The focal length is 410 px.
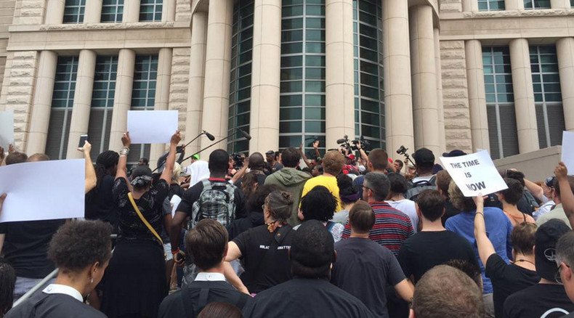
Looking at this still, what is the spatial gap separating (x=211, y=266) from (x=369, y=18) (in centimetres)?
1850

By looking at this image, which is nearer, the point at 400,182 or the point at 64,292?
the point at 64,292

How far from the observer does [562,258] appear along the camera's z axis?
2.32 metres

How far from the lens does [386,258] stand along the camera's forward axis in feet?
11.5

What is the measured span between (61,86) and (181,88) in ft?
26.5

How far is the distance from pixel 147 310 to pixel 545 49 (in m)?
27.3

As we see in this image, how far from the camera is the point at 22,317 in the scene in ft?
7.16

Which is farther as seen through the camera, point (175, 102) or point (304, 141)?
point (175, 102)

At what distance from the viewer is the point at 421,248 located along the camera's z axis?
371cm

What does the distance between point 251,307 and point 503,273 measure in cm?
203

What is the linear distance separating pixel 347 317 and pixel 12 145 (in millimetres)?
5341

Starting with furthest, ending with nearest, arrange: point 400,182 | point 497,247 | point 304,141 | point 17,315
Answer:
1. point 304,141
2. point 400,182
3. point 497,247
4. point 17,315

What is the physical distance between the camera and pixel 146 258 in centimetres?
421

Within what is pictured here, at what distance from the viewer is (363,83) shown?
18656 millimetres

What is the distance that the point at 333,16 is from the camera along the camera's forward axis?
1678 centimetres

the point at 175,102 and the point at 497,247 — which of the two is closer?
the point at 497,247

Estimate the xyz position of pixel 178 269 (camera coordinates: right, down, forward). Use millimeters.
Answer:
(-1667, 1700, 6270)

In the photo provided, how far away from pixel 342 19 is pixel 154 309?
48.7ft

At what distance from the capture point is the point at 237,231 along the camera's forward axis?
4527 mm

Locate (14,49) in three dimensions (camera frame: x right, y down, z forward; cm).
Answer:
(-1696, -682, 2547)

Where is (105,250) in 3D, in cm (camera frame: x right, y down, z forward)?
(-115, 58, 259)

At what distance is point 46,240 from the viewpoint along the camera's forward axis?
165 inches

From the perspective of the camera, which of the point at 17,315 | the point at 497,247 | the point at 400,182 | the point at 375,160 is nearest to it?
the point at 17,315
